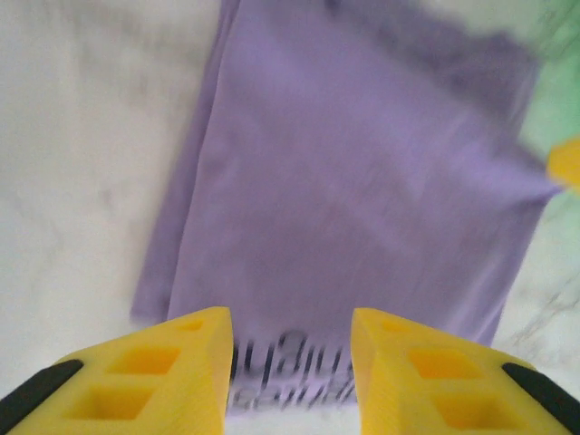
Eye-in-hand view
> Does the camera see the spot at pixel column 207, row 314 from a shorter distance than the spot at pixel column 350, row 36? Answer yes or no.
yes
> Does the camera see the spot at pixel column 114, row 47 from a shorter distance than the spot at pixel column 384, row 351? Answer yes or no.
no
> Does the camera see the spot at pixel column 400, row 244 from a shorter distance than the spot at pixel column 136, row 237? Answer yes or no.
no
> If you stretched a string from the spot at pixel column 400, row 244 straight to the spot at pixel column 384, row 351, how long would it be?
0.136 meters
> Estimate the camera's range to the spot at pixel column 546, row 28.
0.270 meters
